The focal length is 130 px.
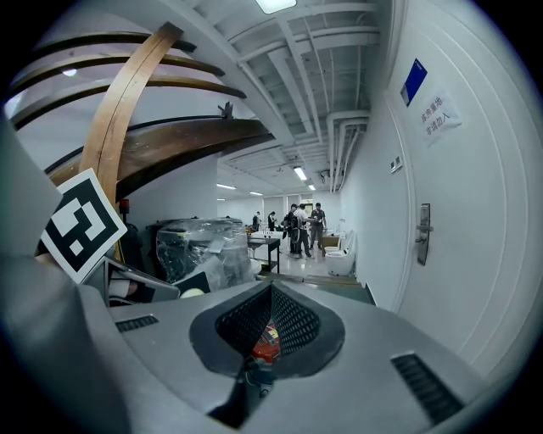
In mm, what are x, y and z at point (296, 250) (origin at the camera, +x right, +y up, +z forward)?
(761, -948, 3743)

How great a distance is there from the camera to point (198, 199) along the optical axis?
2053 millimetres

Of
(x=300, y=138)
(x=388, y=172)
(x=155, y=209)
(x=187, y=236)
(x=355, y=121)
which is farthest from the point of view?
(x=300, y=138)

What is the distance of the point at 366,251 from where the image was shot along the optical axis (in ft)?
5.59

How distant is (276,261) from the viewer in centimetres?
267.9

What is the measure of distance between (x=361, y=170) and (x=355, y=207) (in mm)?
883

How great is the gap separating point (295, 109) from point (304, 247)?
3.34m

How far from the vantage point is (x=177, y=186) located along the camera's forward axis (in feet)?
5.53

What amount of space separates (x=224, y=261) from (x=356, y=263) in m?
2.55

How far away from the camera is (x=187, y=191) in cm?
186.1

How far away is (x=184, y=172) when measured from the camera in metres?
1.77

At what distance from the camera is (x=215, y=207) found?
2.48 meters

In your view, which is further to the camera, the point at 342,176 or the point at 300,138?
the point at 342,176

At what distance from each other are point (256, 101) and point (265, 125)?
0.46 meters

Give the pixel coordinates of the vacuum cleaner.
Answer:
[265, 340]

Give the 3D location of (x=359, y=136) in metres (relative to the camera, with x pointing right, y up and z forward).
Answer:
(1.447, 1.347, 1.657)

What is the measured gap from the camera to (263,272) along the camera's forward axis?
2296 millimetres

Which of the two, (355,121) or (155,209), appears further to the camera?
(155,209)
